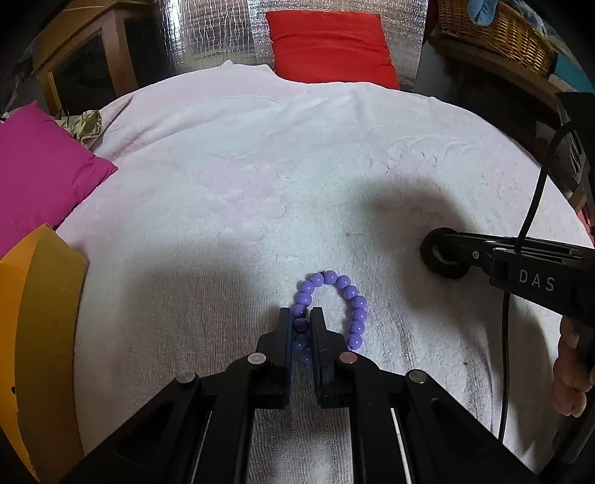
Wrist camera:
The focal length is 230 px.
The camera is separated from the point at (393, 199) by 18.2 centimeters.
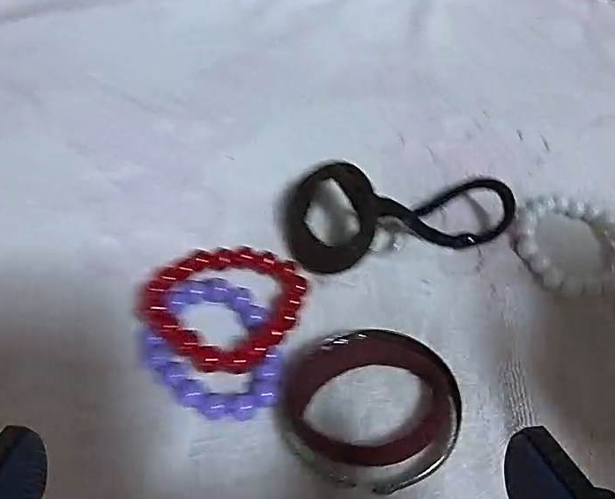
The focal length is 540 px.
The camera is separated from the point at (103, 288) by 19.1 centimeters.
